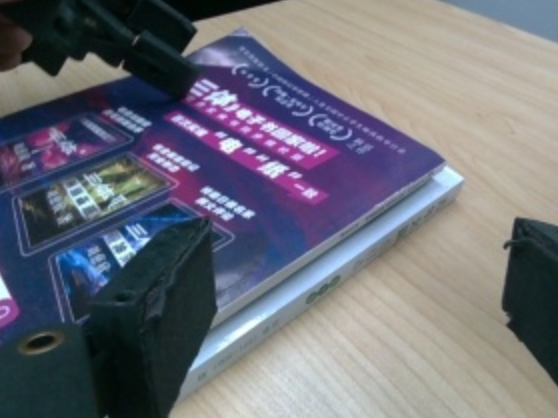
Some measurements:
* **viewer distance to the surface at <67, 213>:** 7.9 in
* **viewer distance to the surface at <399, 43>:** 16.1 in
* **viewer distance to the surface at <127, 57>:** 9.6 in
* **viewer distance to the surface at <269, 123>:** 9.9 in
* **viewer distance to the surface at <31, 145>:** 9.4 in
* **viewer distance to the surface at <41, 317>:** 6.4 in
